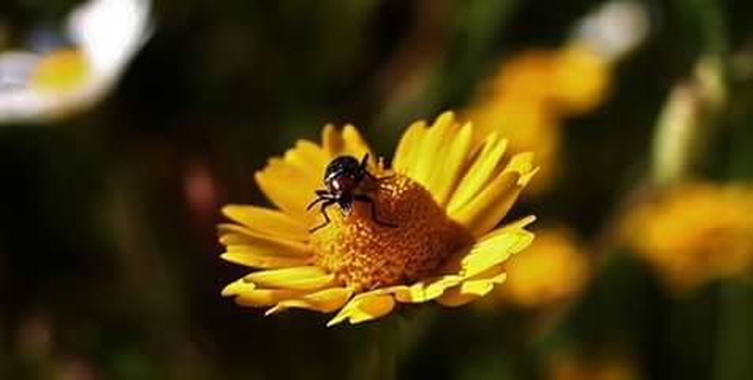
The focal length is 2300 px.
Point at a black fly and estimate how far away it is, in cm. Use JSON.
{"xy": [345, 187], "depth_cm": 24.9}
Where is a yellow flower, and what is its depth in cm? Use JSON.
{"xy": [372, 252], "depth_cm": 24.8}
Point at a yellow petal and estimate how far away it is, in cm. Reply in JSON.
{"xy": [261, 241], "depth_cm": 24.7}
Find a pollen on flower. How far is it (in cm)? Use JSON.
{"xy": [386, 244], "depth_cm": 24.8}
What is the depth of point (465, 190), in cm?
25.0
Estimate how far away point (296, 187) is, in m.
0.260
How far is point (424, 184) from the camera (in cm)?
25.6
